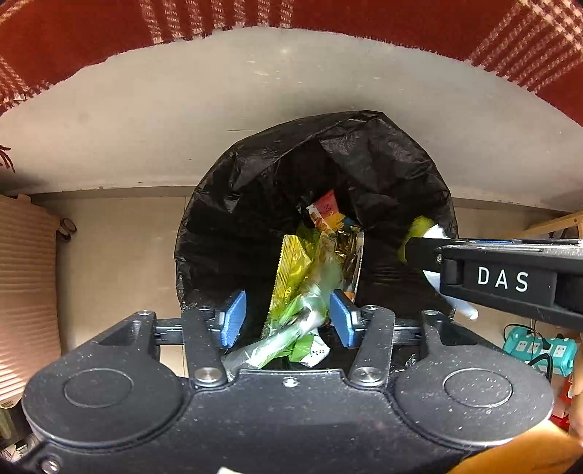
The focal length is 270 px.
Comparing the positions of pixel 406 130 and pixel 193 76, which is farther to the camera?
pixel 406 130

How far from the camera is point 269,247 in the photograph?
1.123 ft

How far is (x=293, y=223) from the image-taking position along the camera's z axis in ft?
1.248

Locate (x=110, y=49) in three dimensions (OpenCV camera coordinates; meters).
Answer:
(-0.110, -0.111, 0.112)

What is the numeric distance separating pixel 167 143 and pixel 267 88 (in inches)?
7.74

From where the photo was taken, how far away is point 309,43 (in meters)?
0.186

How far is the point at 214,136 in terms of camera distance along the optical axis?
1.153 ft

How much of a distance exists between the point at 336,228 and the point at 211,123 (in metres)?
0.218

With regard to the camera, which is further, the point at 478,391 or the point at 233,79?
the point at 233,79

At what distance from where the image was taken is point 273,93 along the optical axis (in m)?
0.259

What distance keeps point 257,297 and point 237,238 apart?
0.071 m

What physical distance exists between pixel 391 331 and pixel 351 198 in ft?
0.841

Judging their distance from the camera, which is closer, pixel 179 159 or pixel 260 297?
pixel 260 297

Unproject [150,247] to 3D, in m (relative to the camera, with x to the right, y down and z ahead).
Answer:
(-0.338, 0.041, 0.597)

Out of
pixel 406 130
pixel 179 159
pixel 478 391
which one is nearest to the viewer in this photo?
pixel 478 391

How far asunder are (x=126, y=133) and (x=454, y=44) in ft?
1.291

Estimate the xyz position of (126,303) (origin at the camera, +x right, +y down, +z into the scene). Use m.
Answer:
(-0.413, 0.186, 0.581)

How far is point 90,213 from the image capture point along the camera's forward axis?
597mm

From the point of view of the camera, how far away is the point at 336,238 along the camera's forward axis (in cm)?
36.5

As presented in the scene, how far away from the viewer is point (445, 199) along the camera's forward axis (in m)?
0.247

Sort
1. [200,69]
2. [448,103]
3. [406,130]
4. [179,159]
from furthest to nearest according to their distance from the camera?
1. [179,159]
2. [406,130]
3. [448,103]
4. [200,69]

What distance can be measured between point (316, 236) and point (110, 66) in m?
0.319

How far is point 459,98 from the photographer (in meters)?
0.233
